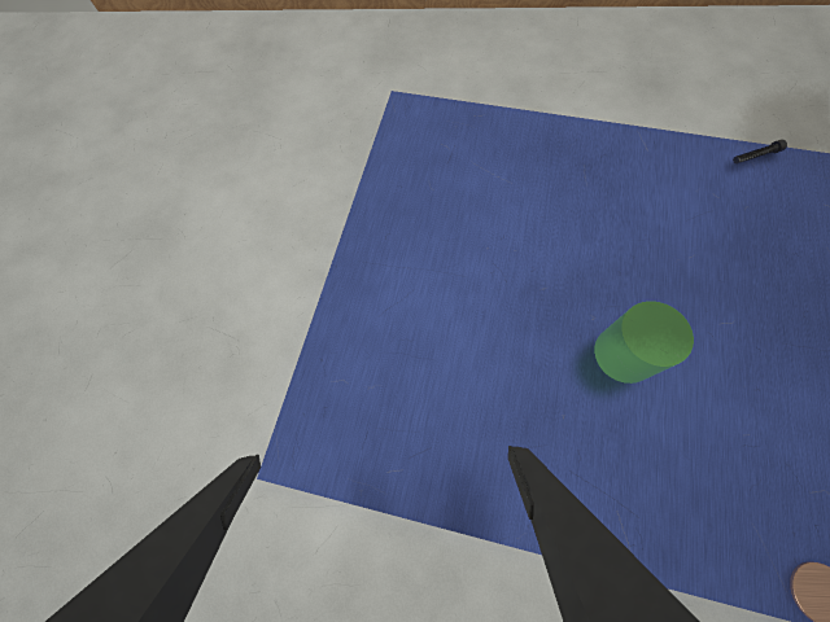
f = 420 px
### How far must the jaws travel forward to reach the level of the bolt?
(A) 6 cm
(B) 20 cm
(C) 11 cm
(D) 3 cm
(B) 20 cm

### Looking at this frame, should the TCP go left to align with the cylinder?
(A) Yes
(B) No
(B) No

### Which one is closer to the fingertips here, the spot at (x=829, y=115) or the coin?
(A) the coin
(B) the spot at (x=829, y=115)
(A) the coin

